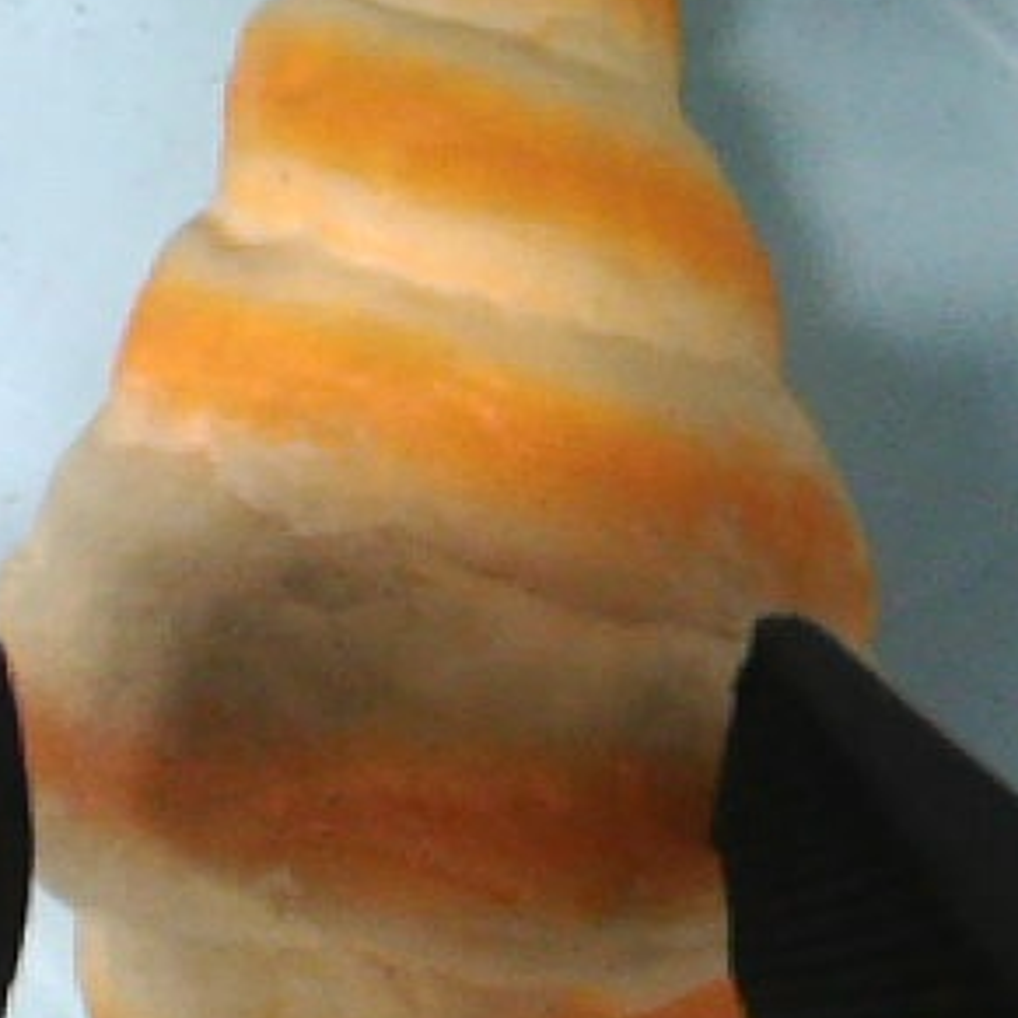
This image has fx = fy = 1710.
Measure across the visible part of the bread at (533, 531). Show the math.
True span ~ 6.6 cm
Opposite edges: (106, 401), (869, 634)
Span in pixels = sqrt((869 - 106)**2 + (634 - 401)**2) = 798 px
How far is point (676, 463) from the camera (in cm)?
13.3
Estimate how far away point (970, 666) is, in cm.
17.8
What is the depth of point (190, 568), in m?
0.126
